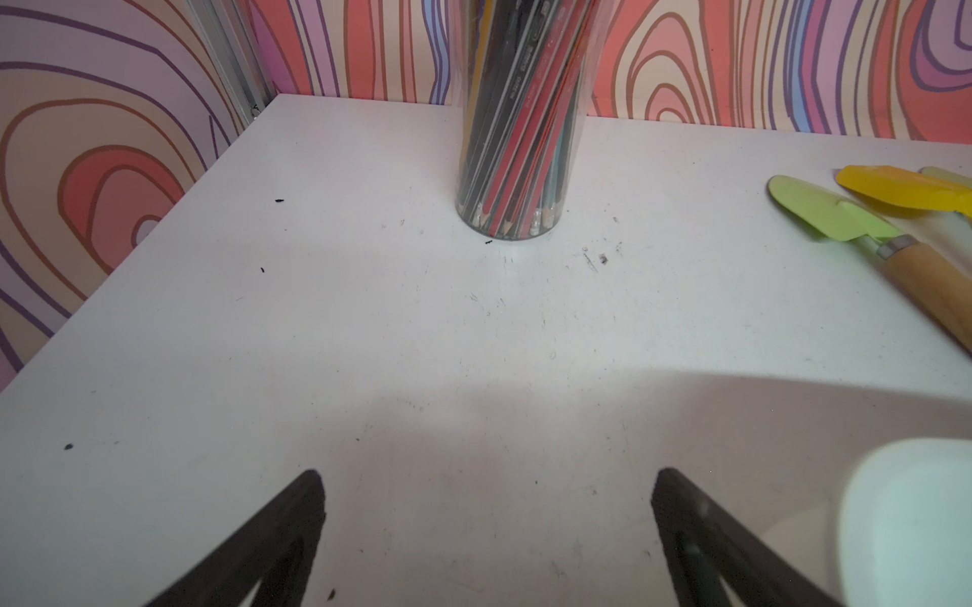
Question: Could you work out how far sideways the hand must move to line up with the blade @ (821, 207)?
Options: left by 10.2 inches | right by 10.2 inches
Answer: right by 10.2 inches

Question: Determine if the end effector, advanced 3.9 inches along its pointing direction, would still be short of the blade @ (821, 207).
Options: Yes | No
Answer: Yes

